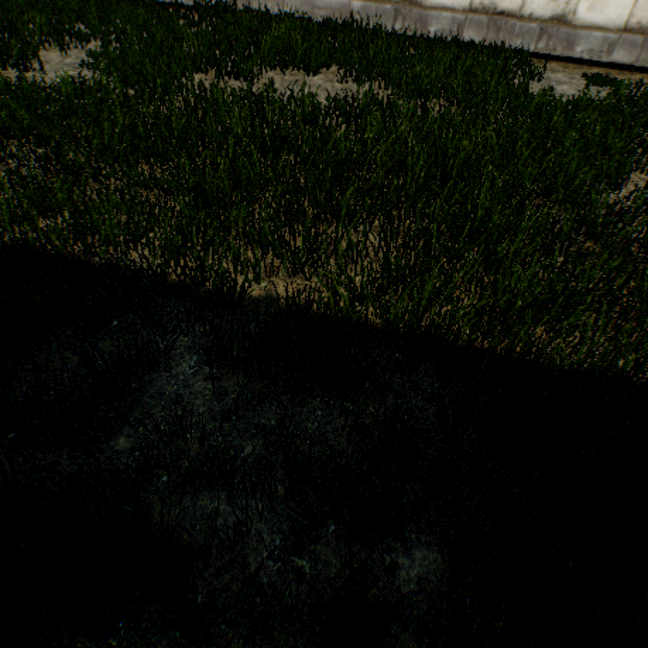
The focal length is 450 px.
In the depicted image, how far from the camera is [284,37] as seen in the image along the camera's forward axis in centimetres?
904

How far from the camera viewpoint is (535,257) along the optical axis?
11.6 ft

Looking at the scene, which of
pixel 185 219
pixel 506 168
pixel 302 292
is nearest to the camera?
pixel 302 292

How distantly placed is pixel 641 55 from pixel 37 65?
1330 centimetres

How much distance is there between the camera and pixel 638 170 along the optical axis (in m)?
6.20

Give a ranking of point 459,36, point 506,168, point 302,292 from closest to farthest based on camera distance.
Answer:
point 302,292 → point 506,168 → point 459,36

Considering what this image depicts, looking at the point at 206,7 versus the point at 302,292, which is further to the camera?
the point at 206,7

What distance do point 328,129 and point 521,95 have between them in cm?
419

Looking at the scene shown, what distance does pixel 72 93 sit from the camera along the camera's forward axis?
654cm

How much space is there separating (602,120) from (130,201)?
6.88 meters

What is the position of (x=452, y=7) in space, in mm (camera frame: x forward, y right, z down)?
(10477, 3260, -8046)

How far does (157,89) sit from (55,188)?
3068 millimetres

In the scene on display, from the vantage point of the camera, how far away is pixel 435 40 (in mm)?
10510

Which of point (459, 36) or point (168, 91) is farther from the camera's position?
point (459, 36)

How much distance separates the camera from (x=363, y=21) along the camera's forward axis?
11196mm

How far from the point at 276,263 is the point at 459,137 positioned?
3.30 meters

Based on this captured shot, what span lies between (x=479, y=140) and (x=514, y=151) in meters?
0.63

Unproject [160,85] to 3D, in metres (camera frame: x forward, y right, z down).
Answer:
(6.62, -2.48, -3.66)

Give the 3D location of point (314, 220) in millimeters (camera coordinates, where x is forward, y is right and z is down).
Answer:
(4612, -95, -1100)

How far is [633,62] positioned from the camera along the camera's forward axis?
10221 mm

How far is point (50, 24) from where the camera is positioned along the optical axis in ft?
32.3

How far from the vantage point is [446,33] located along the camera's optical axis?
10859 millimetres

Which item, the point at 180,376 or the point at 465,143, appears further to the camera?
the point at 465,143
